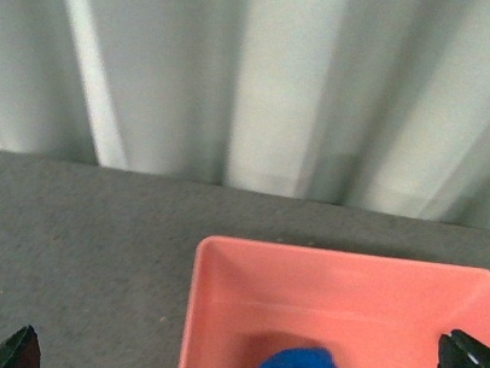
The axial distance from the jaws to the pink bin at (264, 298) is 308 millimetres.
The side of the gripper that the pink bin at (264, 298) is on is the right.
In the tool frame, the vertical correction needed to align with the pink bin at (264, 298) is 225 millimetres down.
